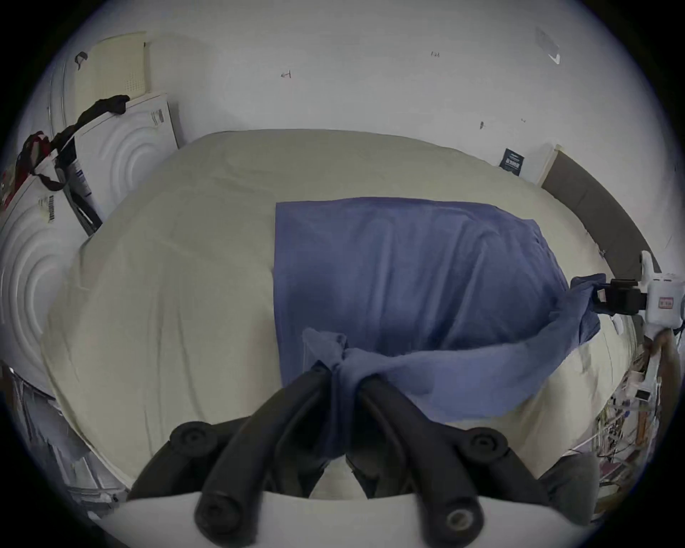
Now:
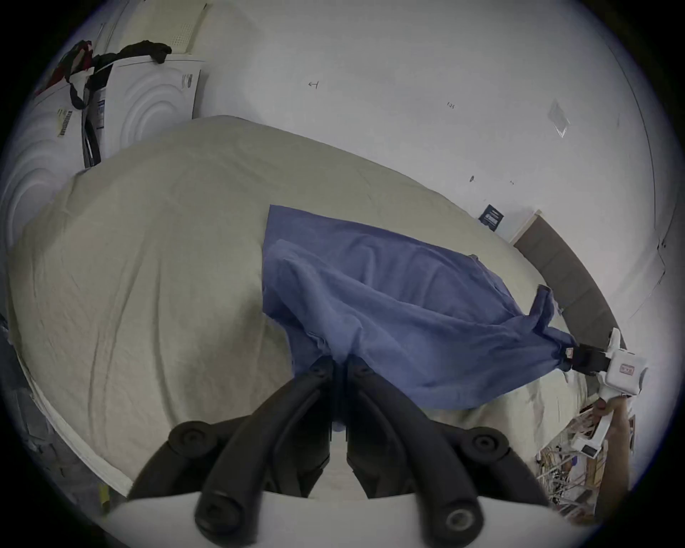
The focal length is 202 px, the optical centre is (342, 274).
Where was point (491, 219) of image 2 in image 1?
[512, 163]
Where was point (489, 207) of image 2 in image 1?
[507, 151]
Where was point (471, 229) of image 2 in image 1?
[494, 180]
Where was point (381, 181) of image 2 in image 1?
[388, 152]
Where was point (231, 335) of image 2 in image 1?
[266, 383]
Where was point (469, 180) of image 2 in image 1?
[479, 127]
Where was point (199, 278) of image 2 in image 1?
[219, 327]
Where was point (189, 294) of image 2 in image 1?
[214, 348]
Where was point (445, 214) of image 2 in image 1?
[465, 170]
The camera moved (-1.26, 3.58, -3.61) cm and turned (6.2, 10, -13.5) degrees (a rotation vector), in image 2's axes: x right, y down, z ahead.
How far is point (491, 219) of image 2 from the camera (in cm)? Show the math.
Match in image 1: (512, 163)
Lens distortion: too large to triangulate
Depth by eye: about 109.5 cm
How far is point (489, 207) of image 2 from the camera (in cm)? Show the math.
Match in image 1: (507, 151)
Lens distortion: too large to triangulate
Depth by eye: about 104.0 cm
